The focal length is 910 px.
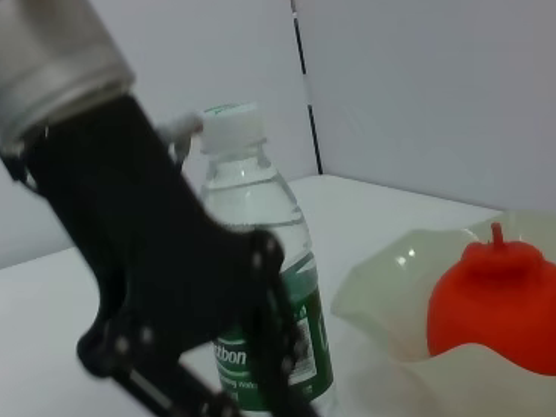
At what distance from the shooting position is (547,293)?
490 mm

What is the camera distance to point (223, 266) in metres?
0.319

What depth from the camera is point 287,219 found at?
445mm

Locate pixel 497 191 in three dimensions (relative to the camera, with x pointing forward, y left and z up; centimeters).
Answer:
(79.9, -18.9, 1.4)

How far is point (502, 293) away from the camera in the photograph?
0.492 m

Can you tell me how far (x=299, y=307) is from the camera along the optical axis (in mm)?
448

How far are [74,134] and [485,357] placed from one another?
0.217 meters

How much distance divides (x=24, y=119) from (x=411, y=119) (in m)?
0.624

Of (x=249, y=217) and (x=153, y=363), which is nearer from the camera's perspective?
(x=153, y=363)

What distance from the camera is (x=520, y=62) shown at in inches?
28.72

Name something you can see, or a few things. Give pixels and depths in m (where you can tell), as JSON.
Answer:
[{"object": "green label", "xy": [317, 343], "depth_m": 0.459}, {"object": "wavy pale-green glass bowl", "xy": [400, 291]}, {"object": "red-orange fruit", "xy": [512, 307], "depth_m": 0.486}]

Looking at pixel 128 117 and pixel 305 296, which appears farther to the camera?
pixel 305 296

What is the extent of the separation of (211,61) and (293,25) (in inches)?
4.11

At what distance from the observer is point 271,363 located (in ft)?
1.161

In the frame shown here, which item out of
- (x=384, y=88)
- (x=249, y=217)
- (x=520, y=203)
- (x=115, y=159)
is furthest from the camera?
(x=384, y=88)

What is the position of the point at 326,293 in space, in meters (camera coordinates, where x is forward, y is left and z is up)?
(0.681, -0.036, -0.063)

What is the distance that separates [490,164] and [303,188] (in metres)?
0.248

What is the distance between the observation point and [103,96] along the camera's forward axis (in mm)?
301
